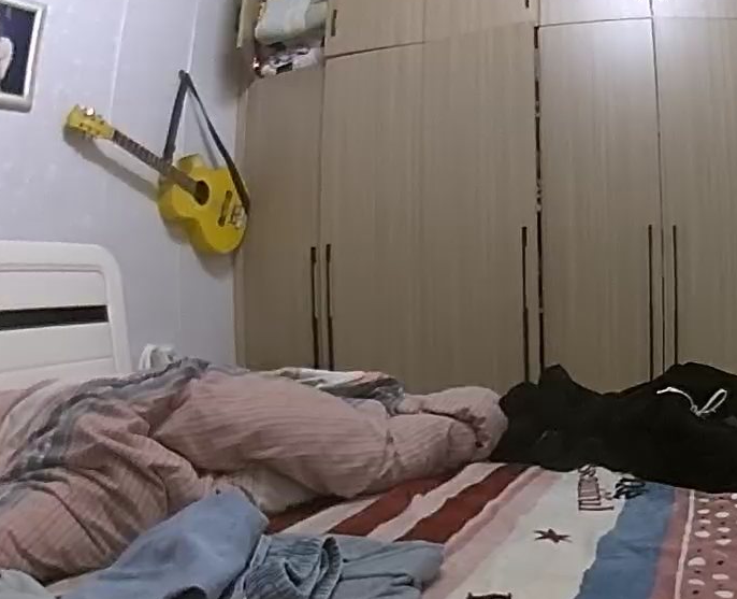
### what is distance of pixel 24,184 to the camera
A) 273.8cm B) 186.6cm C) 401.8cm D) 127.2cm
B)

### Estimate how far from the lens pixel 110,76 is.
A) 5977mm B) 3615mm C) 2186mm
C)

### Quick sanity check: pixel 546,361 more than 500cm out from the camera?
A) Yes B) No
B)

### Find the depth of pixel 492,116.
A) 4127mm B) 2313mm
B)

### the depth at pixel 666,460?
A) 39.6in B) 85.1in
A)

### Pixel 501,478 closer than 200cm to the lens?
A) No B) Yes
B)

